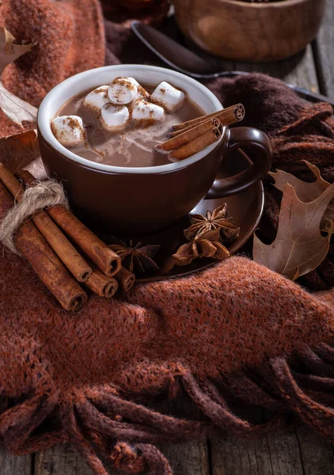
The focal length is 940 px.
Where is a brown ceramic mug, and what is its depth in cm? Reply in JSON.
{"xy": [146, 184], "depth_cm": 52.0}
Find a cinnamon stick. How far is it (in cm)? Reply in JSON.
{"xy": [83, 237], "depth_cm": 53.1}
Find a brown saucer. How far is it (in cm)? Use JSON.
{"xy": [236, 208], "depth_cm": 58.9}
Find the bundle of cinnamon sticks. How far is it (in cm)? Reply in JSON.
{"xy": [199, 132], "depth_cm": 52.9}
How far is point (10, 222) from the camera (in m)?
0.536
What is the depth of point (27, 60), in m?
0.668
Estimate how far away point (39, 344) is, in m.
0.509
